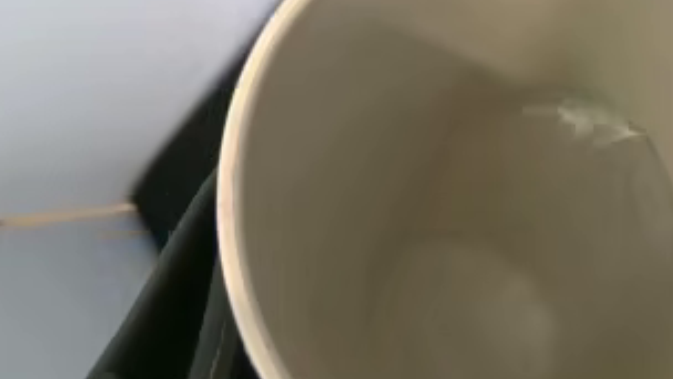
<question>Find the distance between the spot at pixel 38,1 and the camera. In m, please. Roughly is fine. Digits only.</question>
<answer>0.33</answer>
<question>depth of the spot at pixel 14,63
In m, please. Roughly is fine. Digits only.</question>
<answer>0.35</answer>
<question>Is the spot at pixel 114,193 nearer the camera than the spot at pixel 107,16 is?</question>
<answer>No</answer>
<question>How far back from the lens is the spot at pixel 133,251? In m, please. Roughly is fine. Digits only.</question>
<answer>0.47</answer>
<question>Tell me how far into the scene the spot at pixel 156,96 sits, measured from the camera. In m, please. Roughly is fine. Digits only.</question>
<answer>0.41</answer>
